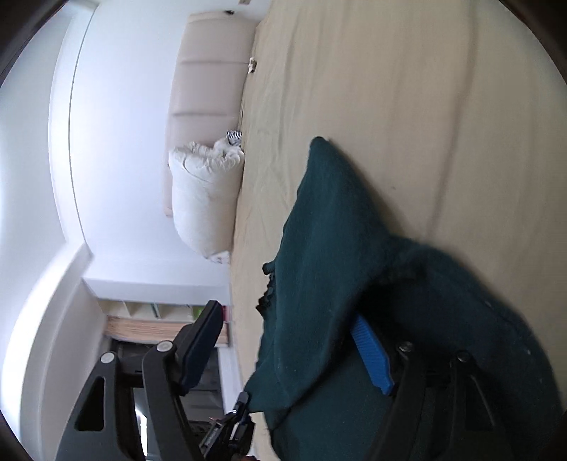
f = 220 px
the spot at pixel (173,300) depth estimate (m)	1.91
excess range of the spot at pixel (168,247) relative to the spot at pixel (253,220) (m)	1.35
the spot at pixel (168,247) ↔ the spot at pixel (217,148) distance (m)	1.22
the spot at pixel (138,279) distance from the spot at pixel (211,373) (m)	1.29
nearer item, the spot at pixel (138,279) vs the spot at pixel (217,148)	spot at pixel (217,148)
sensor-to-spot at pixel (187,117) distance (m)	1.30
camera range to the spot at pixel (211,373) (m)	2.06
